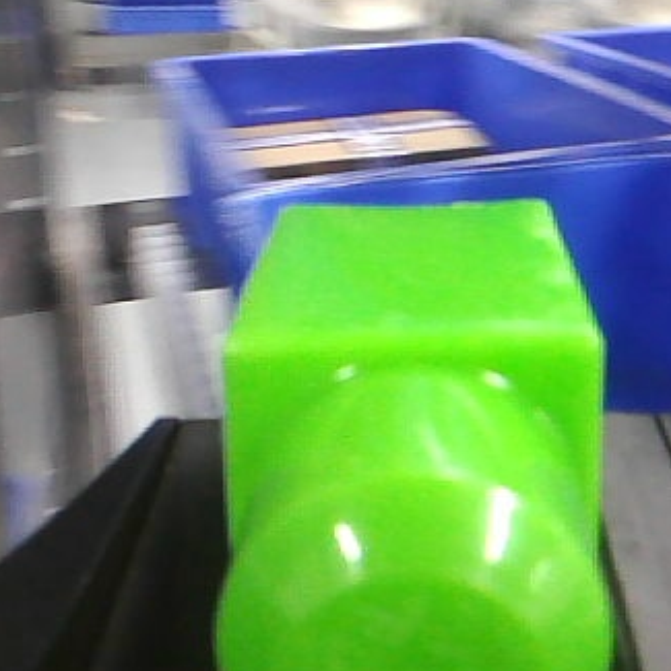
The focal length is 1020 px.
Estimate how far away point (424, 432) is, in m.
0.083
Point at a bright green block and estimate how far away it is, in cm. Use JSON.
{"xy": [416, 589], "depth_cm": 7.6}
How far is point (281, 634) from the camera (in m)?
0.078
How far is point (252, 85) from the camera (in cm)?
100.1
